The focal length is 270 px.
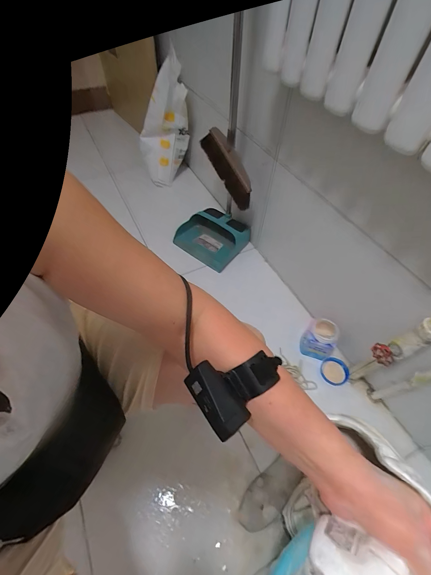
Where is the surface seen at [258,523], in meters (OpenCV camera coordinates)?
(0.096, 0.522, 0.589)

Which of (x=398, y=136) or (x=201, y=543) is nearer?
(x=398, y=136)

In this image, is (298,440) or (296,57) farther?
(296,57)

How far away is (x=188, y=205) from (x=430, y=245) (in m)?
1.126

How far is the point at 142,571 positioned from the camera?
0.550 metres

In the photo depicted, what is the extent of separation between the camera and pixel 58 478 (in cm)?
38.2

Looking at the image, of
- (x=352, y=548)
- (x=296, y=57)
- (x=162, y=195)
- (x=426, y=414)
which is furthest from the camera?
(x=162, y=195)

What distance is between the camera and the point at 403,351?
581mm

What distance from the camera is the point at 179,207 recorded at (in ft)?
4.718

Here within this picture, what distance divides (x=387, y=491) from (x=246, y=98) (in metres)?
0.798

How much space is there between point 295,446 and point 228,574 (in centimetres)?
53.5

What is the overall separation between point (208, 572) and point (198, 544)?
49 millimetres

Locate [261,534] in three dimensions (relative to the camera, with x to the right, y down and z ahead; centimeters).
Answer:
(10.0, 53.6, 57.9)

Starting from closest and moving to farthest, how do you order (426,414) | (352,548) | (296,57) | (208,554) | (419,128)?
1. (352,548)
2. (296,57)
3. (419,128)
4. (208,554)
5. (426,414)

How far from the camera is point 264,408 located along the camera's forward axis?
26.9cm

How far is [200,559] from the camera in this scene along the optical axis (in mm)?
568

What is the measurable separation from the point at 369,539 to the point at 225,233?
915 mm

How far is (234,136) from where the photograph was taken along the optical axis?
0.736 m

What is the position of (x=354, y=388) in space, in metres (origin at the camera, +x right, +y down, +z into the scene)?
(0.407, 0.296, 0.779)

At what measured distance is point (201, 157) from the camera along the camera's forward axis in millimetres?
1104

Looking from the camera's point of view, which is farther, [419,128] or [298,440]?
[419,128]

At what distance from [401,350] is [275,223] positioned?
518 millimetres

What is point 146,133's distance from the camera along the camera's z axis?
1074 mm
